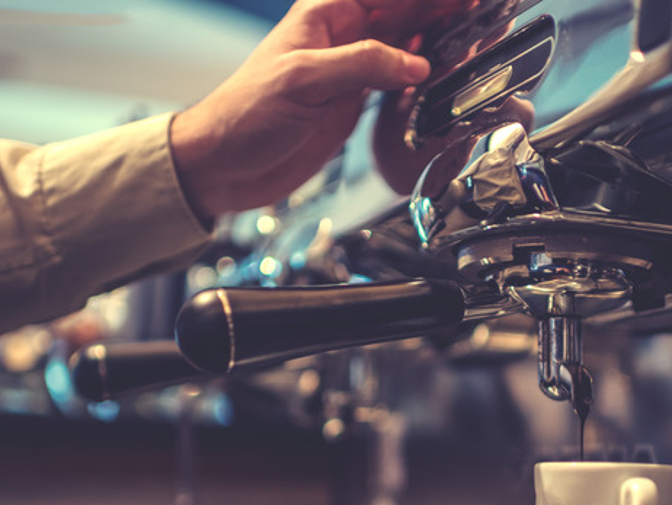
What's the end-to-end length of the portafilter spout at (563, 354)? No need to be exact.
6 cm
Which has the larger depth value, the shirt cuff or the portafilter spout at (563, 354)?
the shirt cuff
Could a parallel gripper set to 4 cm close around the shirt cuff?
no
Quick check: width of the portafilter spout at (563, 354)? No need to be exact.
2 cm
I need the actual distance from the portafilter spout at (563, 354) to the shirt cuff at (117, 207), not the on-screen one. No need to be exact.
28 cm
